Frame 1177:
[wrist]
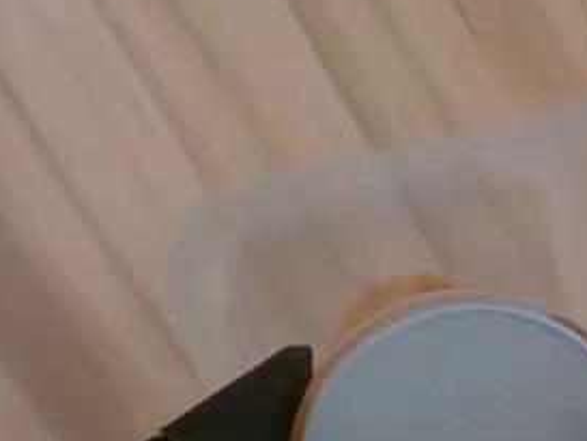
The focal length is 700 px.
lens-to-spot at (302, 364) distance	9.8 cm
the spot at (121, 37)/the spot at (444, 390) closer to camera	the spot at (444, 390)
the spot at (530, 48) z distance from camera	25.2 cm
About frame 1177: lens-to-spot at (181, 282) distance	24.5 cm
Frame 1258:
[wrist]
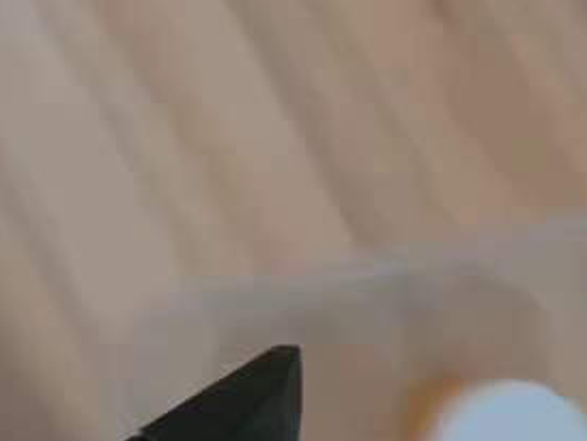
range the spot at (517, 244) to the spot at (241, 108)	10.8 cm
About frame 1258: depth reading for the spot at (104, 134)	25.1 cm
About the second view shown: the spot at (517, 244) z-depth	24.2 cm
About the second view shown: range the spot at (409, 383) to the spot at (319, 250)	5.6 cm
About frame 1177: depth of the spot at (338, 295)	24.5 cm
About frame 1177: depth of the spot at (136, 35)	24.8 cm
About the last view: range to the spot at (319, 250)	24.4 cm
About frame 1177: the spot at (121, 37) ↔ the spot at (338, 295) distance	11.3 cm
